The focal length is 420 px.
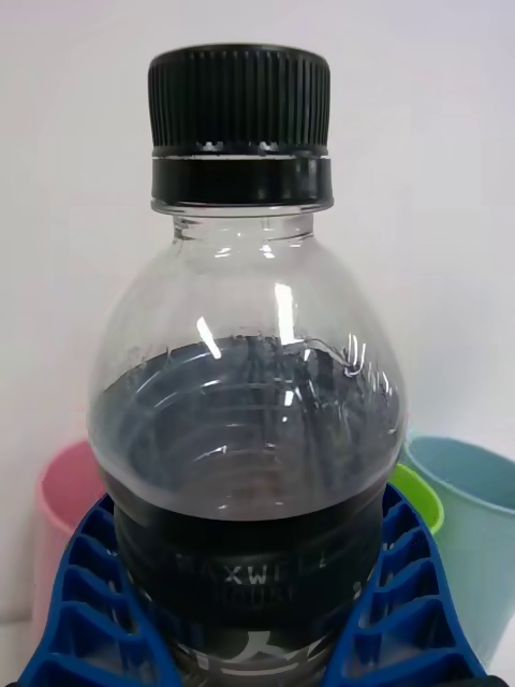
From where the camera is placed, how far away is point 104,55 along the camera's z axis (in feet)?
1.01

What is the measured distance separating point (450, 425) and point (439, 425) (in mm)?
17

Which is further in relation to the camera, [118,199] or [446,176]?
[446,176]

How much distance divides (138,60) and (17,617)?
52.8 cm

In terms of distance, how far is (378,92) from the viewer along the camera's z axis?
38.0cm

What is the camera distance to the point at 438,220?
43.9 centimetres

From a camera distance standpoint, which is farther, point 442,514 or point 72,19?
point 442,514

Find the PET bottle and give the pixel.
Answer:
(252, 429)

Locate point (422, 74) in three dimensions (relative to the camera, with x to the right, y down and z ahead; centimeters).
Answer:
(15.4, -25.1, 38.7)

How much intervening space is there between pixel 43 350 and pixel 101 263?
0.09m

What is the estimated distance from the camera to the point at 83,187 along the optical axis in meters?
0.33

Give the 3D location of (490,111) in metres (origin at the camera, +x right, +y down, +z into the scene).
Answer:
(0.236, -0.235, 0.419)

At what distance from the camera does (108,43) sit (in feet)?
1.01

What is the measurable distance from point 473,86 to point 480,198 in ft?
0.35

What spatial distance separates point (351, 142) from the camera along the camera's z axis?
38.7 centimetres

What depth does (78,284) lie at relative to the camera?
1.158 feet

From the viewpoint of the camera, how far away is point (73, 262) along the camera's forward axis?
0.35 metres

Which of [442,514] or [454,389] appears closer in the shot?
[442,514]
